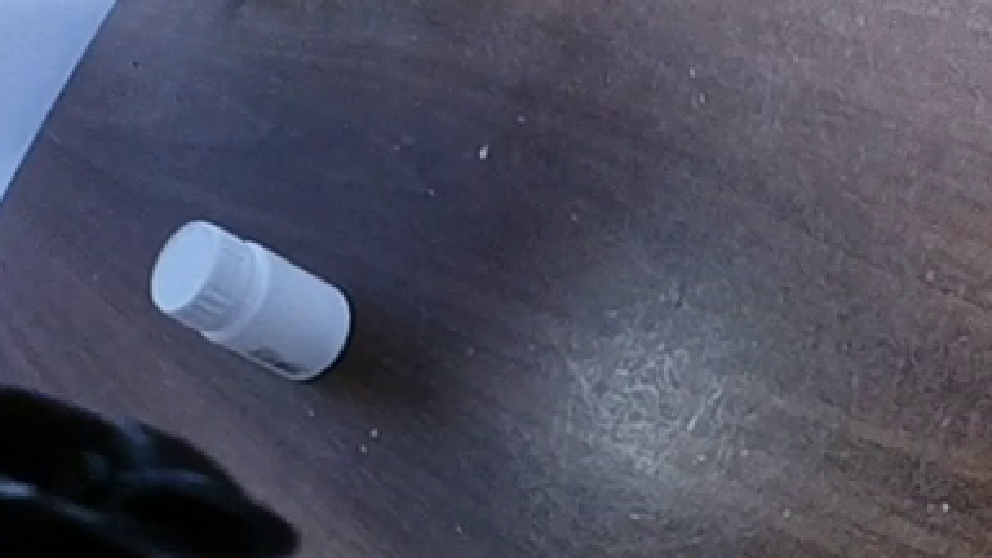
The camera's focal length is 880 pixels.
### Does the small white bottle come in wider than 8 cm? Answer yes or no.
No

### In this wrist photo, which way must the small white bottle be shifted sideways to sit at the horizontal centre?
Right

